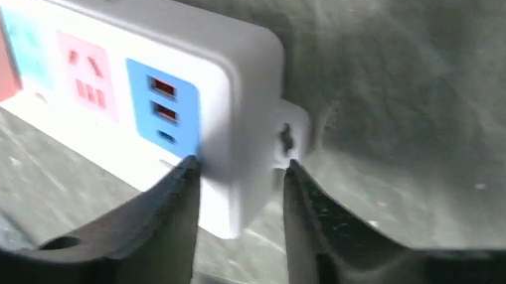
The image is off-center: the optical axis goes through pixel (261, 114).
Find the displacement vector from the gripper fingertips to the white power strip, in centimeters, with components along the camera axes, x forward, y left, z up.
(-0.8, 3.0, 3.1)

